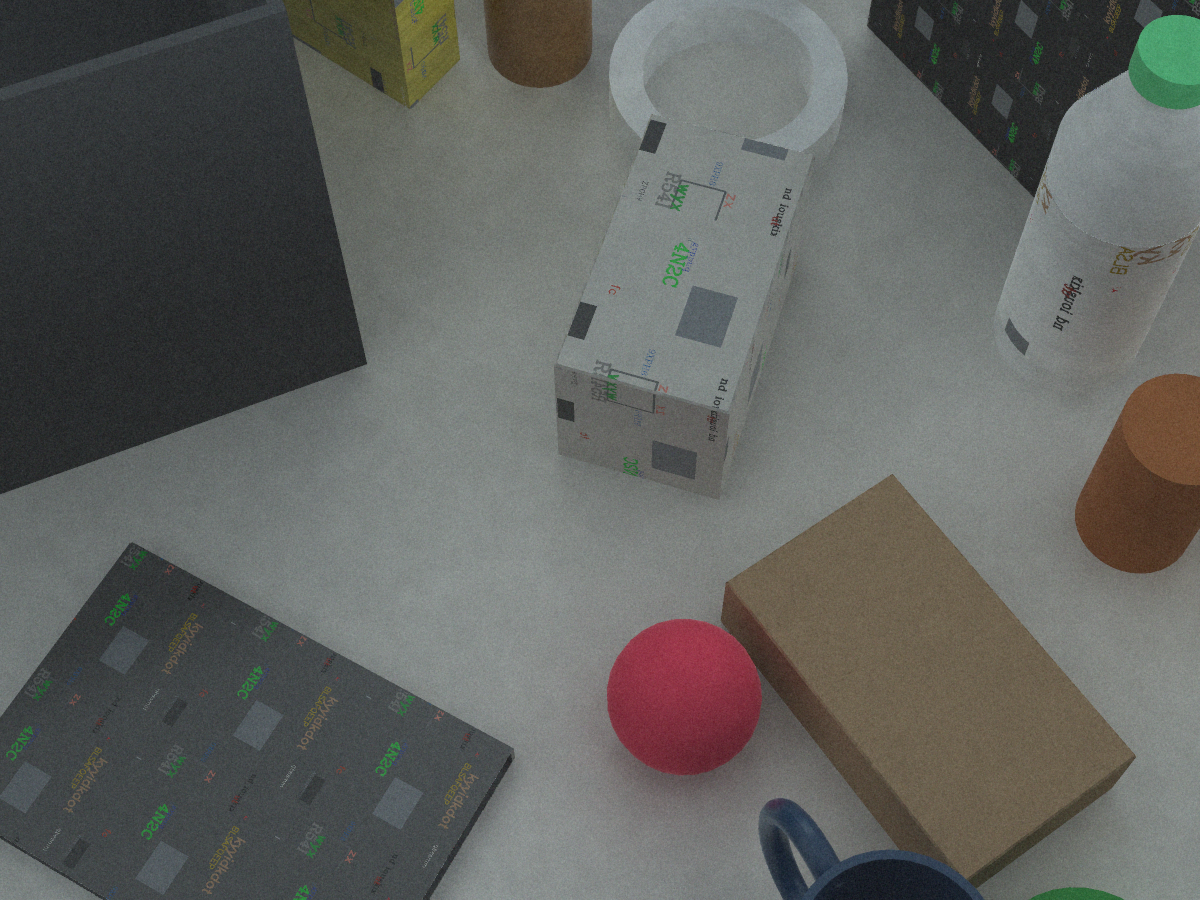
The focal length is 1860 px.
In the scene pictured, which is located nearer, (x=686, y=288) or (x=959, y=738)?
(x=959, y=738)

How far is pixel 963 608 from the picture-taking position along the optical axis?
2.250ft

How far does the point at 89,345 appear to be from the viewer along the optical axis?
69.3 centimetres

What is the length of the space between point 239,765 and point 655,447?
198mm

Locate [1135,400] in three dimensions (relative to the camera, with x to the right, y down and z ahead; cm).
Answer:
(19.6, -1.8, 68.2)

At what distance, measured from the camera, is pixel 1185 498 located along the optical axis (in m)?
0.675

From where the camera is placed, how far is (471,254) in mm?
806

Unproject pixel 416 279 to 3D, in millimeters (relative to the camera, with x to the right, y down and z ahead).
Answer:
(-79, -73, 800)

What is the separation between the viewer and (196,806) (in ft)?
2.231

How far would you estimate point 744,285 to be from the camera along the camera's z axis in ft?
2.334

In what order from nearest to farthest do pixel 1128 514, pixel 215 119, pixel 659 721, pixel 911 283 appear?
pixel 215 119 → pixel 659 721 → pixel 1128 514 → pixel 911 283

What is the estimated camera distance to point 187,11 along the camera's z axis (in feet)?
2.842

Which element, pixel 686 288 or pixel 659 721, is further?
pixel 686 288

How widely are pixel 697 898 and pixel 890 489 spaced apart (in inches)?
6.66

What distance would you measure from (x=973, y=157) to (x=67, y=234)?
15.85 inches

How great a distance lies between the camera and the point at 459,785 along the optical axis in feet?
2.241

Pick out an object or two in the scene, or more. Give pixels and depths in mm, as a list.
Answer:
- ball (684, 697): 653 mm
- box (681, 306): 707 mm

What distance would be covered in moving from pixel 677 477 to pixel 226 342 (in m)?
0.185
